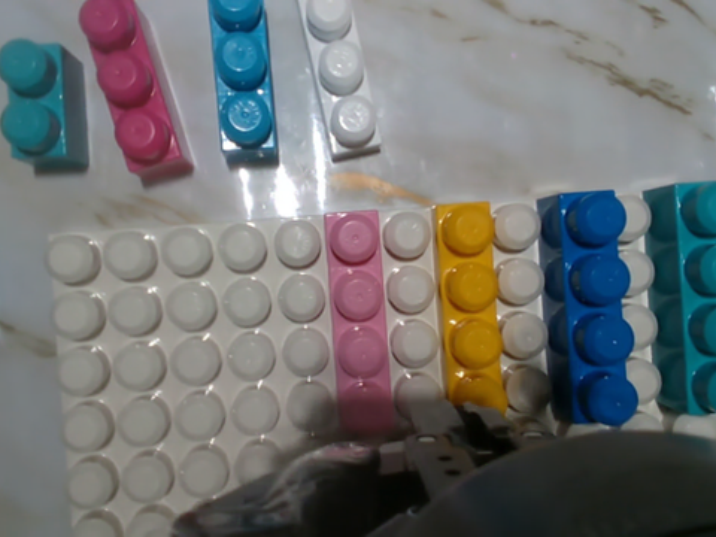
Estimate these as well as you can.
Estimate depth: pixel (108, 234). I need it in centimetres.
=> Approximately 38.4 cm.
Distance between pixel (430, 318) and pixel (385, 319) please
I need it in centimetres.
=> That's roughly 3.2 cm.
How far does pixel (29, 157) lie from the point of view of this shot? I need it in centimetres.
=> I'd estimate 37.4 cm.
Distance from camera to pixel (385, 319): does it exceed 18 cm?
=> yes
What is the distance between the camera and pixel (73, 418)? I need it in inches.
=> About 14.7 in from the camera.
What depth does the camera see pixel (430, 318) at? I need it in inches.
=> I'd say 16.1 in.
